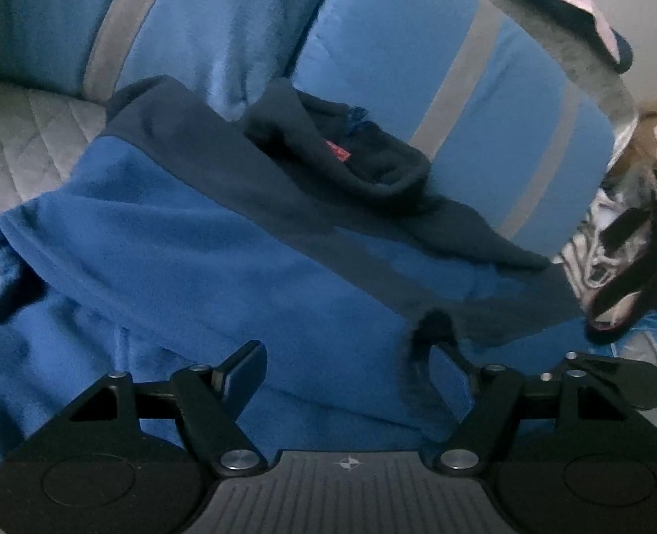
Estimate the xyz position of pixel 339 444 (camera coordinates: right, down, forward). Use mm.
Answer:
(5, 108, 207)

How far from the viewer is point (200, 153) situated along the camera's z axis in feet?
0.895

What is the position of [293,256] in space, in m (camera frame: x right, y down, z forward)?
(-0.026, -0.008, 0.284)

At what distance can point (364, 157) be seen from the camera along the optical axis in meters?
0.403

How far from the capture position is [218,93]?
0.341 meters

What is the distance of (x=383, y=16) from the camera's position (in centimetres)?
34.9

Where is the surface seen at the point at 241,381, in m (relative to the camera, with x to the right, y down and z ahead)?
(-0.028, 0.036, 0.112)

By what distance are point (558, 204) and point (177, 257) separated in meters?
0.590

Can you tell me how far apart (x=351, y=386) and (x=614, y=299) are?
1.970ft

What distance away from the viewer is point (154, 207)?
0.737 feet

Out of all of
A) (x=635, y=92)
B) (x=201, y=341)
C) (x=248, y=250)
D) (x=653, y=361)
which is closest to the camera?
(x=201, y=341)

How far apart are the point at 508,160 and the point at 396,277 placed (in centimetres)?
28.3

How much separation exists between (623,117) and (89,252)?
969mm

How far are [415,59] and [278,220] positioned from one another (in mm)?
261

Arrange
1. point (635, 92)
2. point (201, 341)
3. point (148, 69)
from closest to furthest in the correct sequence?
1. point (201, 341)
2. point (148, 69)
3. point (635, 92)

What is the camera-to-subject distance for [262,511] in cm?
4.7

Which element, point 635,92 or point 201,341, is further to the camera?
point 635,92

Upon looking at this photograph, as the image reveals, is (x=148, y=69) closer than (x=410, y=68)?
Yes

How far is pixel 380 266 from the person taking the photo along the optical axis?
341 mm

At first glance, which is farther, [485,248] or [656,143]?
[656,143]

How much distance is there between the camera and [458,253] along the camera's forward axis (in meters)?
0.422

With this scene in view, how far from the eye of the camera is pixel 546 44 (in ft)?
1.609

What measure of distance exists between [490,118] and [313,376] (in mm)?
404
